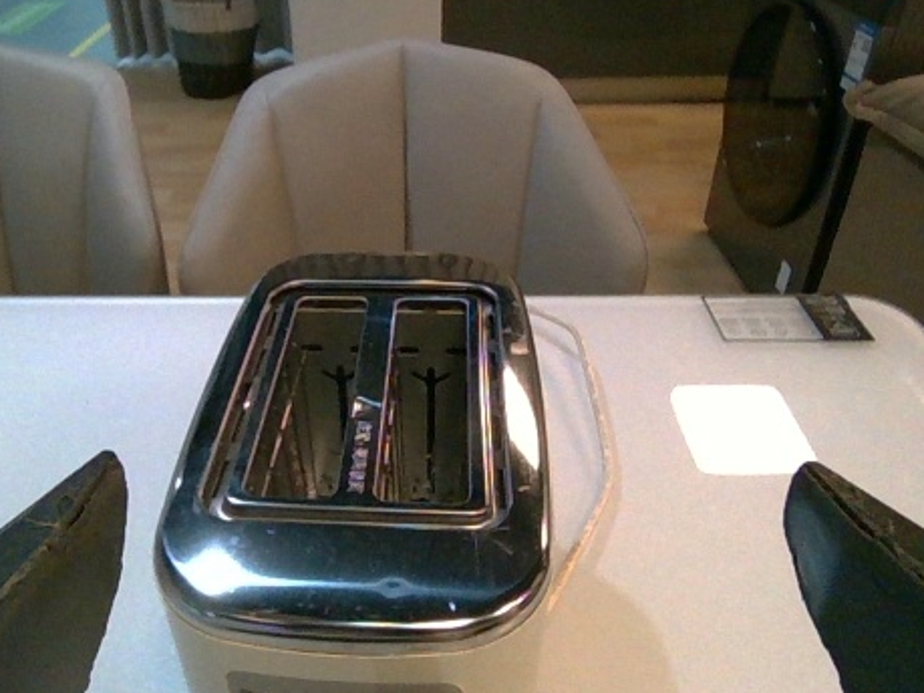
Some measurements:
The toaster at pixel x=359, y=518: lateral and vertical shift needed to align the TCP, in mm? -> 19 mm left / 150 mm down
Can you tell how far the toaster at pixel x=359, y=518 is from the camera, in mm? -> approx. 300 mm
